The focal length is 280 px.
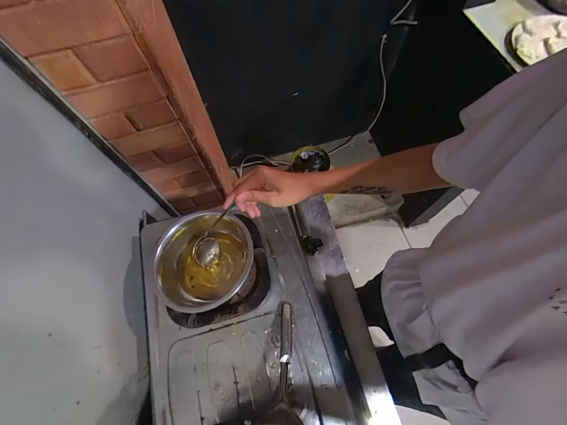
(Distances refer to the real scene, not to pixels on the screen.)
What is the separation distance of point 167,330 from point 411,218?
1248 mm

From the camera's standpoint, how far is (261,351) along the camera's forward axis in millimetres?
514

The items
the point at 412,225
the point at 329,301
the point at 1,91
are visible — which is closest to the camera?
the point at 1,91

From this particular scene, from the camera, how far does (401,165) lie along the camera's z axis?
440 millimetres

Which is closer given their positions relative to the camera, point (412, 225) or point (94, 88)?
point (94, 88)

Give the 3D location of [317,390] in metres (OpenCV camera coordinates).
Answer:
(0.060, 0.318, 0.492)

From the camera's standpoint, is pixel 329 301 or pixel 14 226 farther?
pixel 329 301

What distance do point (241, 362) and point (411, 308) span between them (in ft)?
1.04

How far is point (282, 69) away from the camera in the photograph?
1.04 meters

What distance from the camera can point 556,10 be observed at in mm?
769

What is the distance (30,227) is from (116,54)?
32.0 cm

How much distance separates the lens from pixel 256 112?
1.38 m

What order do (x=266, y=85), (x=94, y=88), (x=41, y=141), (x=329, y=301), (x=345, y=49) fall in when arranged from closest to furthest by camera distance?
1. (x=41, y=141)
2. (x=94, y=88)
3. (x=329, y=301)
4. (x=345, y=49)
5. (x=266, y=85)

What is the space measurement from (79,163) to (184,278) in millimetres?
302

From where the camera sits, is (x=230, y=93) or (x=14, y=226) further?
(x=230, y=93)

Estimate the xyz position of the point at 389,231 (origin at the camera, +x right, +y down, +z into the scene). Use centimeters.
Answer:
(55.7, 10.0, 144.2)

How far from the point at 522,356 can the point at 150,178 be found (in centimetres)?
84.4

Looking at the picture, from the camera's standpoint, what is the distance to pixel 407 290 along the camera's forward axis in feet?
1.56

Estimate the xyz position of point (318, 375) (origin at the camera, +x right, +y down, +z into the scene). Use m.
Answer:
(0.064, 0.296, 0.498)

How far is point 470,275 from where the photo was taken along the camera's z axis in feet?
1.00

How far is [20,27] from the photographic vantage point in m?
0.41

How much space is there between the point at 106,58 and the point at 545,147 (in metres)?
0.62

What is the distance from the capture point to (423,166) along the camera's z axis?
0.43 meters
